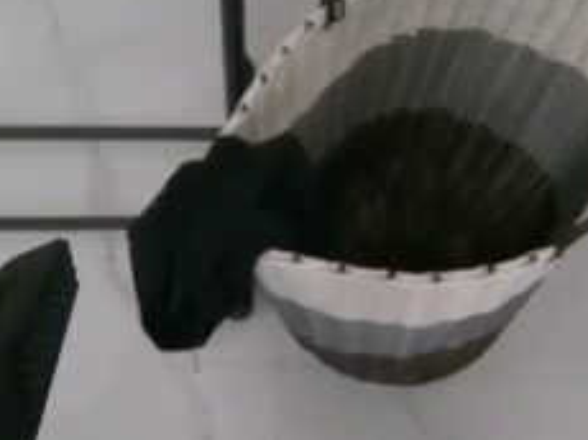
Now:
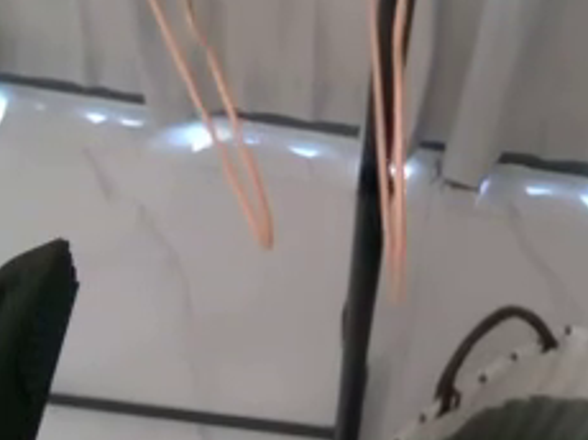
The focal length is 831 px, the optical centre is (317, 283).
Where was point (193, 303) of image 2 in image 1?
[60, 23]
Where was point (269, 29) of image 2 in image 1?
out of view
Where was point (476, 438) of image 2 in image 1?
[369, 85]
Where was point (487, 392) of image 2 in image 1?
[372, 8]
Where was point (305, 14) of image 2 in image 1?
out of view
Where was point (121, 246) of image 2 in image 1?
out of view
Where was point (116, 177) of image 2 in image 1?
out of view
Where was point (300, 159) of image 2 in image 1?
out of view
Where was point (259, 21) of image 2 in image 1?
out of view
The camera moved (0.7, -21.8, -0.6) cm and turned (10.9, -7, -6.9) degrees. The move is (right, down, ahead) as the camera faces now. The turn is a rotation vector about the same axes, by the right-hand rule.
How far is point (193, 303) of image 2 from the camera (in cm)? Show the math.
In image 1: (60, 23)
Lens distortion: small
Without the rotation = (60, 23) rotated by (-10.9, 7, 6.9) degrees = (197, 172)
Parallax in y = 172 − 303 = -131 px
Pixels from centre = 172 − 283 = -111 px
Depth = (focal length × move down − pixels from centre × move ahead) ÷ parallax = (831 × (-21.8) − (-111) × (-0.6)) ÷ (-131) = (-18115.8 − 66.6) ÷ (-131) = -18182.4 ÷ (-131) = 138.8 cm
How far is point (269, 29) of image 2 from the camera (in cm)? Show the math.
In image 1: out of view, so can't triangulate
Estimated depth ≈ 139.9 cm
